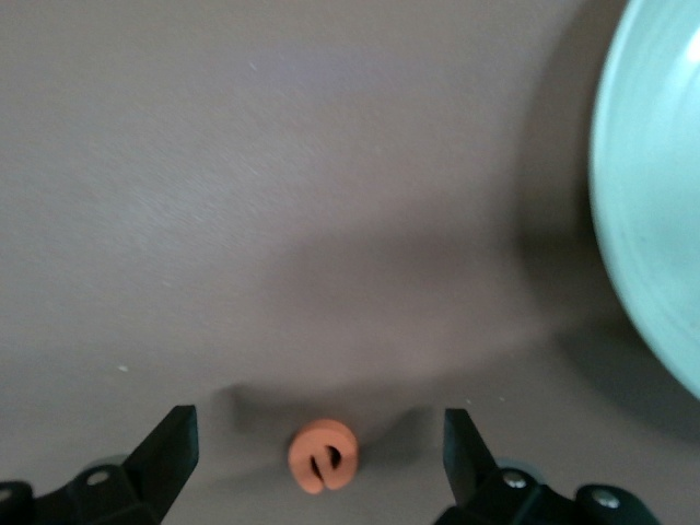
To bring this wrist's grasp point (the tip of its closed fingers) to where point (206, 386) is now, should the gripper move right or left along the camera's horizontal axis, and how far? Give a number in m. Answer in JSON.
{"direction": "left", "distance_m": 0.046}

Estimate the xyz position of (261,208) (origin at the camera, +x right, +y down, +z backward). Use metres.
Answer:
(-0.034, -0.021, -0.157)

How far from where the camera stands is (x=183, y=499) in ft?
0.556

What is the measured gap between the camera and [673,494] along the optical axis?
15.8 centimetres

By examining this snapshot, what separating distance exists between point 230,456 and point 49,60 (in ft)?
0.541

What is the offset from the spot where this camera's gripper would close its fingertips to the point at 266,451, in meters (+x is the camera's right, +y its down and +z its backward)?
(-0.023, 0.014, -0.002)

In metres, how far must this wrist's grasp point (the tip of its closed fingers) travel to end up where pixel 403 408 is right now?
0.030

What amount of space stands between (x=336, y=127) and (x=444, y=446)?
0.119 metres

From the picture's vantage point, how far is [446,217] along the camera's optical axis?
0.153 meters

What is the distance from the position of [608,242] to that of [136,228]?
0.163 m

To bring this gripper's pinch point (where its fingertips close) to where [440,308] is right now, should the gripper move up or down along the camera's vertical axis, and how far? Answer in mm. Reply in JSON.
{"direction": "up", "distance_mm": 43}

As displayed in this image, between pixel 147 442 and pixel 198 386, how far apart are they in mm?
42

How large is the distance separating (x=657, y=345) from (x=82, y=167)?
20.8 centimetres

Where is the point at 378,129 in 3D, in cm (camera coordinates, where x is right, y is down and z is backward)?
(0.9, -4.8, -15.2)

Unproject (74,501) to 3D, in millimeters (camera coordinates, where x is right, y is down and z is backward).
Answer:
(-65, 55, -98)

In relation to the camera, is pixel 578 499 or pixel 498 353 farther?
pixel 498 353

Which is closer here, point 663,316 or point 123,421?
point 663,316

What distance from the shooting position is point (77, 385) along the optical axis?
0.548 ft

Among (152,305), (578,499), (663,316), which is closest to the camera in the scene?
(578,499)

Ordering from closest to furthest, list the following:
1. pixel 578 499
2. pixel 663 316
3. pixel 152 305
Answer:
pixel 578 499 < pixel 663 316 < pixel 152 305

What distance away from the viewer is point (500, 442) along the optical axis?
0.161 metres

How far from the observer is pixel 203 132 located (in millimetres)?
155

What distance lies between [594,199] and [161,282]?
0.499 feet

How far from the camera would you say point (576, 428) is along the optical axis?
15.8 centimetres

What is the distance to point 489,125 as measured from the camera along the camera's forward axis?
0.149m

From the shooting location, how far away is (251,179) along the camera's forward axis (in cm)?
15.6
